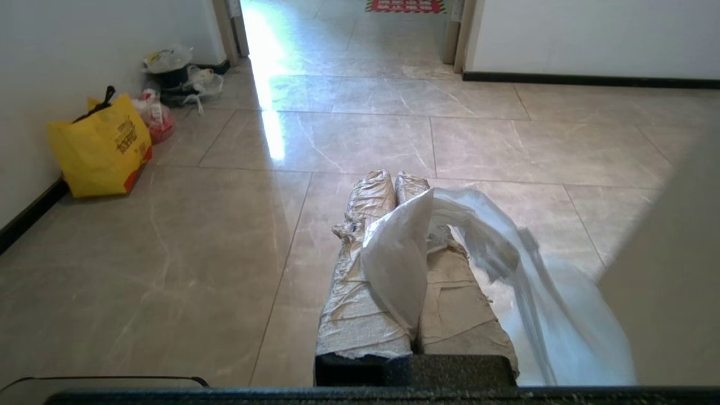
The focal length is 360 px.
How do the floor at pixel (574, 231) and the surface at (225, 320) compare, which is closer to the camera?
The surface at (225, 320) is nearer the lens.
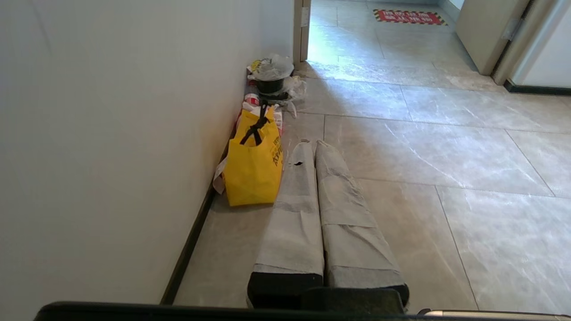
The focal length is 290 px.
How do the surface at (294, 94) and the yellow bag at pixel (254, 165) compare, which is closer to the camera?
The yellow bag at pixel (254, 165) is nearer the lens.
